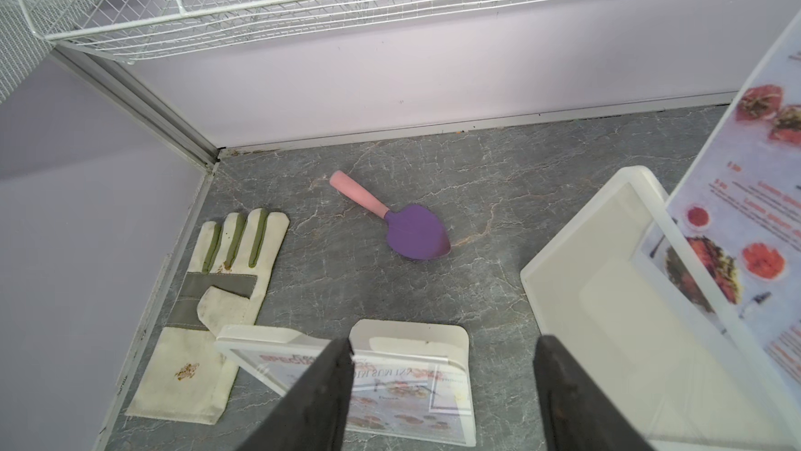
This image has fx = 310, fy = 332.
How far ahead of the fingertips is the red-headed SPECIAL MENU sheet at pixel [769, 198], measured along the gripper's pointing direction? 5.9 centimeters
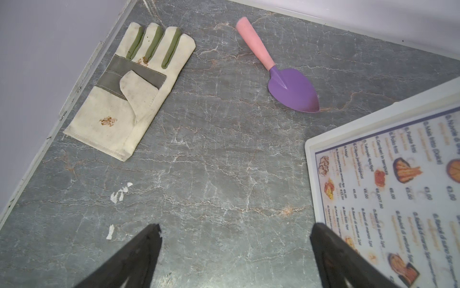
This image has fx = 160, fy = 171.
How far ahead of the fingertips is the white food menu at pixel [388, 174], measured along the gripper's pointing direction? 6.6 centimeters
